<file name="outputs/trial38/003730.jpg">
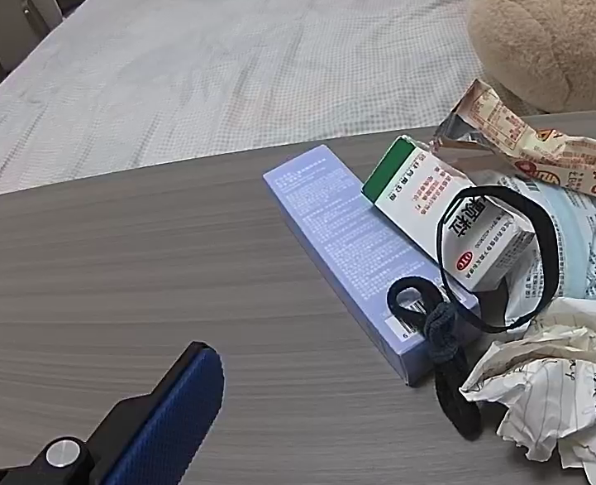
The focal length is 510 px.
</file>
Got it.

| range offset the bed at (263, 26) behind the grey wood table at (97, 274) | 18 inches |
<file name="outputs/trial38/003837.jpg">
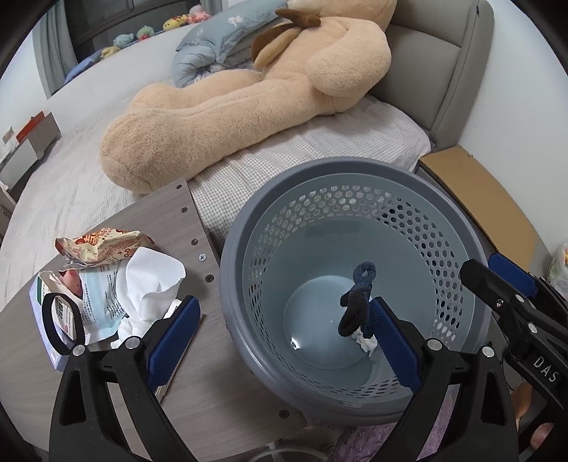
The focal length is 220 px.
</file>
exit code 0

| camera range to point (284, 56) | 19 inches |
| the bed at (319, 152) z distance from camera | 18 inches |
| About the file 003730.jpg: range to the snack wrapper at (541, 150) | 9 inches |
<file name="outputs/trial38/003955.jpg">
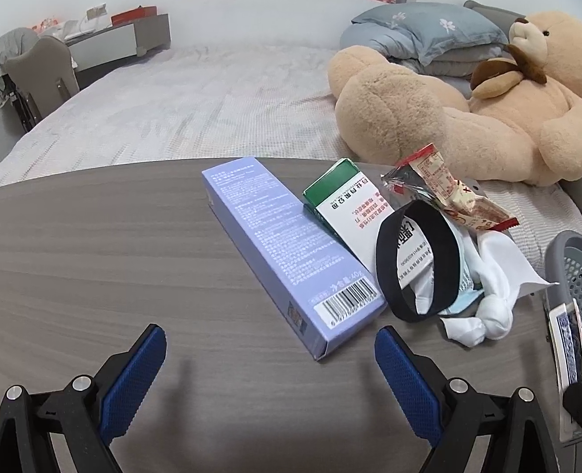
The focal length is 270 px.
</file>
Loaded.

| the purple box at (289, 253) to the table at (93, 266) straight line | 6 inches |
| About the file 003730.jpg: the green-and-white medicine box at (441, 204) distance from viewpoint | 9 inches |
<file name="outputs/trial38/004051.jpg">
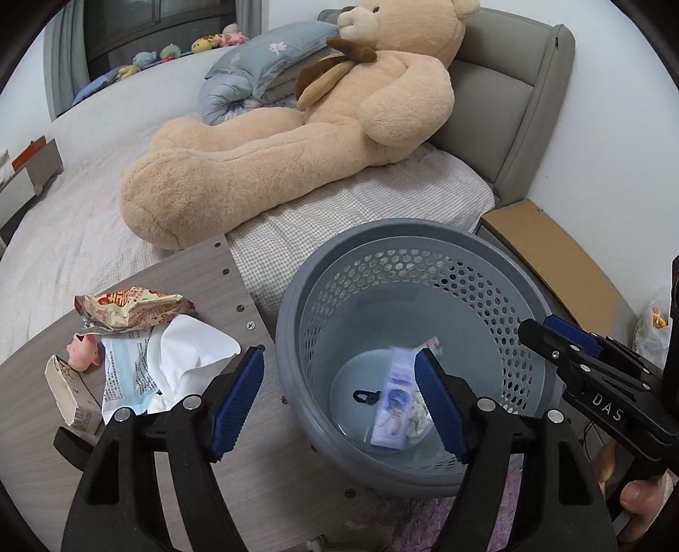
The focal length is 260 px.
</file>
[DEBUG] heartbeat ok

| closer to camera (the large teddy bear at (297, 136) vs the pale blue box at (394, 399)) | the pale blue box |
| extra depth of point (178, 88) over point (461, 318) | 25 inches |
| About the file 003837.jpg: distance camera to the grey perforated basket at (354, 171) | 10 inches |
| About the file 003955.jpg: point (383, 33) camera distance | 32 inches |
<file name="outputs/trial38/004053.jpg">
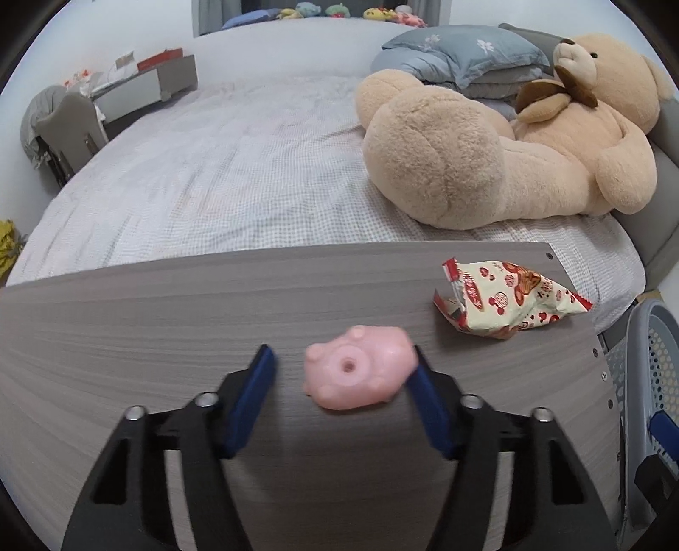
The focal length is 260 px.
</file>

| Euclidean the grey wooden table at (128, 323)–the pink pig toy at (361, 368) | 6 inches |
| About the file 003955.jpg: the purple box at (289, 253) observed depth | 6 inches |
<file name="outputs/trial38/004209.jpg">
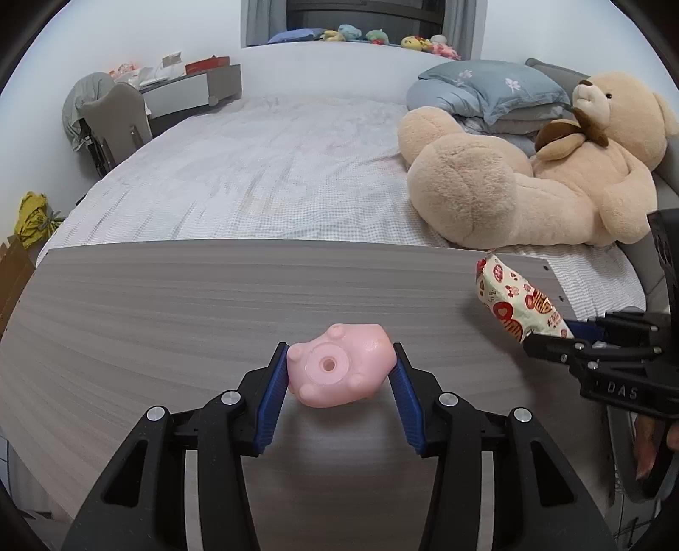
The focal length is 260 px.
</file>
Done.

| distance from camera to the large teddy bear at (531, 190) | 14 inches |
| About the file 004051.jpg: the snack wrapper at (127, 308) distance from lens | 6 inches |
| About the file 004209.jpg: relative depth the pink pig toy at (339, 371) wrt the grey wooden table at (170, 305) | -4 inches |
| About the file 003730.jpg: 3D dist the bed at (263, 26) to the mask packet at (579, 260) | 28 inches |
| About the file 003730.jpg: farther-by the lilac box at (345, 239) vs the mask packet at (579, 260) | 2 inches |
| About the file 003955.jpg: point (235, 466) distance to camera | 4 inches |
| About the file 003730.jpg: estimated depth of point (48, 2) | 50 inches |
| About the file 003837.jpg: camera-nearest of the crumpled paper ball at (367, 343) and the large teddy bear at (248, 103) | the crumpled paper ball |
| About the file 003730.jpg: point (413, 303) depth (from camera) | 9 inches |
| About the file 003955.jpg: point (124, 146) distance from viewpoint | 18 inches |
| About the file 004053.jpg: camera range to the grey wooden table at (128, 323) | 5 inches |
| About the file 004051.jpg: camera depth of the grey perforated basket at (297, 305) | 8 inches |
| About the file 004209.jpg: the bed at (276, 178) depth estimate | 21 inches |
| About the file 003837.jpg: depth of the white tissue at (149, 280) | 6 inches |
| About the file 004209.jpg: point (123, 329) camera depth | 7 inches |
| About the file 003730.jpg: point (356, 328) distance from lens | 10 inches |
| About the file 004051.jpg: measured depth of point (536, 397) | 7 inches |
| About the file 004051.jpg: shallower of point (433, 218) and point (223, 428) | point (223, 428) |
